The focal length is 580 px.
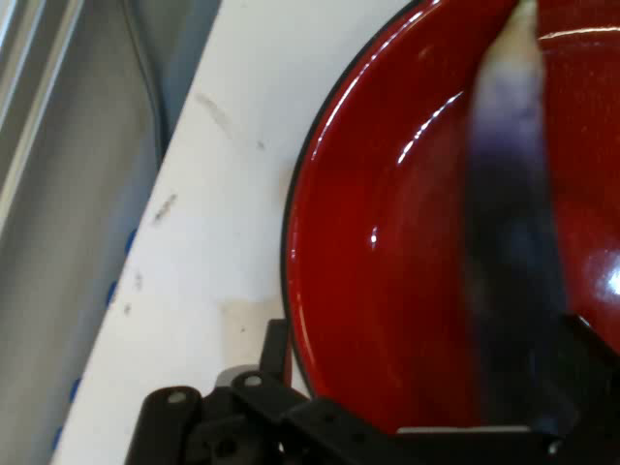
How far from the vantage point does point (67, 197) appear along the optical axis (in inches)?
18.31

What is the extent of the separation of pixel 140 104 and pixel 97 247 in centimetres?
13.8

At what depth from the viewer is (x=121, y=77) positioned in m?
0.465

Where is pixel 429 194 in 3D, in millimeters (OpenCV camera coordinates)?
(52, -16, 255)

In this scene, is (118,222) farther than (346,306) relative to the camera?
Yes

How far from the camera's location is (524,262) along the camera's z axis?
0.225m

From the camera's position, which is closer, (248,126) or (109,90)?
(248,126)

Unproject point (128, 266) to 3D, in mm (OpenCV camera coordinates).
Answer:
(-92, 18, 299)

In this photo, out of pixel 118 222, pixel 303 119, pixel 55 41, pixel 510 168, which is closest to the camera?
pixel 510 168

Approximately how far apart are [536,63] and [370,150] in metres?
0.072

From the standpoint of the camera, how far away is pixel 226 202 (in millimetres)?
283

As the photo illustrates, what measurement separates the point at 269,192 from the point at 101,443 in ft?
0.528

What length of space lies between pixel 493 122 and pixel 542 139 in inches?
0.76

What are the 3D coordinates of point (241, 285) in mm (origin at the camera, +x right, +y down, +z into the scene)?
(-33, 26, 281)

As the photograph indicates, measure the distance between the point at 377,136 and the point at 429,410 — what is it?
121 mm

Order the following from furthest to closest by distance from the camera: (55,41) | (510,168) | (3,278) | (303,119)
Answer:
(3,278) > (55,41) > (303,119) > (510,168)

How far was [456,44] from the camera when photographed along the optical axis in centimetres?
22.9

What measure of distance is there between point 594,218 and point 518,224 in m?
0.035

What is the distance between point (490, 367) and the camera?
23.0cm

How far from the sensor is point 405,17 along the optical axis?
21.9 cm

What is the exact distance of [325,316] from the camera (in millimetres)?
254

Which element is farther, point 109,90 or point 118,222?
point 118,222

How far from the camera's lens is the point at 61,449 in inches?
12.44
